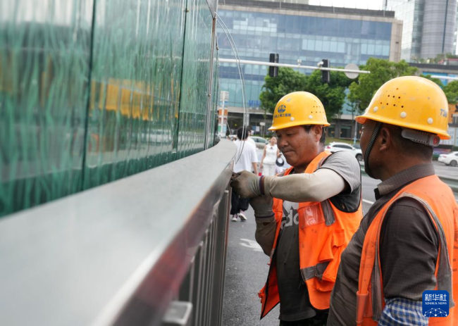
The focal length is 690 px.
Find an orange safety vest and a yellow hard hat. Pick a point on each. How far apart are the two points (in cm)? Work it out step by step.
Orange safety vest: at (313, 246), depth ≈ 254.4 cm
Yellow hard hat: at (410, 105), depth ≈ 221.4 cm
Gap across the image ≈ 56.1 cm
Depth gap = 254.4 - 221.4 = 33.0 cm
Straight-line distance = sqrt(gap across the image^2 + depth gap^2) = sqrt(56.1^2 + 33.0^2) = 65.1 cm
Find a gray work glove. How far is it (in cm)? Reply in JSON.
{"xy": [246, 184], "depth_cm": 267.9}
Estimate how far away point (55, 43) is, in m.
1.46
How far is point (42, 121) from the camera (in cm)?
145.3
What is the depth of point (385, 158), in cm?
222.6
